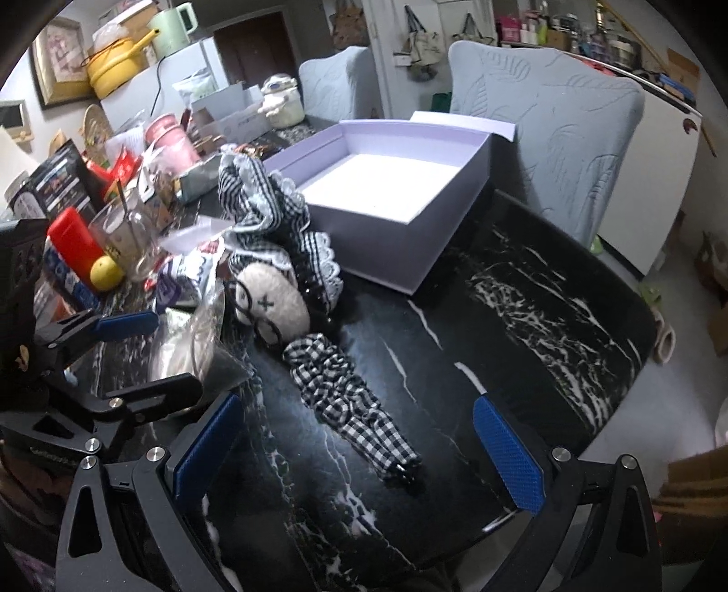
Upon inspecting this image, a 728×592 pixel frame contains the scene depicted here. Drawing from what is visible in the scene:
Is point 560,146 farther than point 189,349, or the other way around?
point 560,146

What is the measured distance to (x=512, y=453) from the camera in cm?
7.3

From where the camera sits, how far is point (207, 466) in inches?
2.93

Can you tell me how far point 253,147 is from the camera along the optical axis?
44.5cm

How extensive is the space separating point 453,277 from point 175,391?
194mm

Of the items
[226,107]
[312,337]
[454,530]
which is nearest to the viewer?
[454,530]

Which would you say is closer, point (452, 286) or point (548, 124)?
point (452, 286)

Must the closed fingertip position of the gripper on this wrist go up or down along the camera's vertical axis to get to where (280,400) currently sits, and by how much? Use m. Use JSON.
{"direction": "down", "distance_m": 0.020}

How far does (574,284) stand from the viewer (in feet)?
0.57

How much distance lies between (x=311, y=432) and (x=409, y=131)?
1.151ft

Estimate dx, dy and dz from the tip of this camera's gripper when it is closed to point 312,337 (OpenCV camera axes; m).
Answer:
(-0.027, -0.022, 0.026)

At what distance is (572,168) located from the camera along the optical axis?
1.077 feet

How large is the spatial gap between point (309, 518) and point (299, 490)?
0.02 metres

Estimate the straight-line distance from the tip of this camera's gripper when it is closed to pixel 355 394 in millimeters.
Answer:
8

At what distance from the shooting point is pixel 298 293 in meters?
0.15

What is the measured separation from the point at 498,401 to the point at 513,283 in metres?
0.13

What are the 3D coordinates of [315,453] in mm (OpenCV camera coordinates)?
(-24, 79, 141)

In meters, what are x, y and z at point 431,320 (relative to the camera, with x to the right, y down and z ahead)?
(0.048, 0.006, 0.182)

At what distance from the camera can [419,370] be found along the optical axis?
6.36 inches

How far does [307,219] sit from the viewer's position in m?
0.19

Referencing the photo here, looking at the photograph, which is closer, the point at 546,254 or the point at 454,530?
the point at 454,530

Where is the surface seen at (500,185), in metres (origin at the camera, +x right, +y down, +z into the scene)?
(0.281, -0.248, 0.463)

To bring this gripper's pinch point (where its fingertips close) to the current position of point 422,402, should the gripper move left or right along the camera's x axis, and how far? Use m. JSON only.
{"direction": "right", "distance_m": 0.035}

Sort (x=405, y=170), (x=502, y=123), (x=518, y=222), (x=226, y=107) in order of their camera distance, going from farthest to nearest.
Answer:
1. (x=226, y=107)
2. (x=502, y=123)
3. (x=405, y=170)
4. (x=518, y=222)

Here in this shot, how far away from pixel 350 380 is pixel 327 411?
20 mm

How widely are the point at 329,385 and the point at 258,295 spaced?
2.40 inches

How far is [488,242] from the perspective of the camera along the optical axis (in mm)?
219
